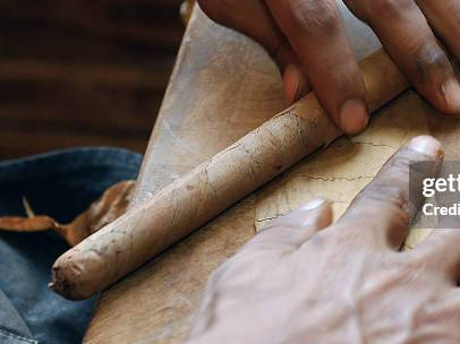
* **depth of the rolled cigar at pixel (213,189):** 50 cm
* **range to the spot at (420,111):** 54 cm
* **depth reading for the spot at (172,140):** 54 cm
